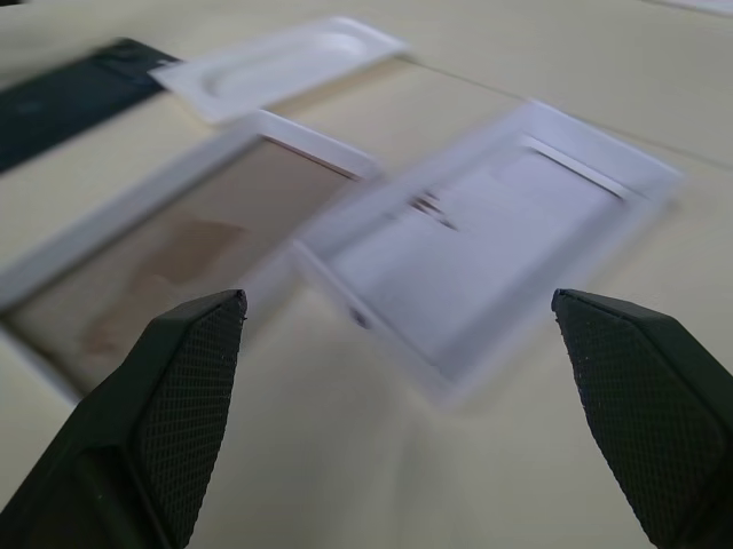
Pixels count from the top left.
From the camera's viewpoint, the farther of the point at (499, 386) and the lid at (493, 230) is the lid at (493, 230).
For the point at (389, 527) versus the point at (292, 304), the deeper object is the point at (292, 304).
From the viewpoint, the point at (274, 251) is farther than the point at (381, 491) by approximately 2.8 inches.
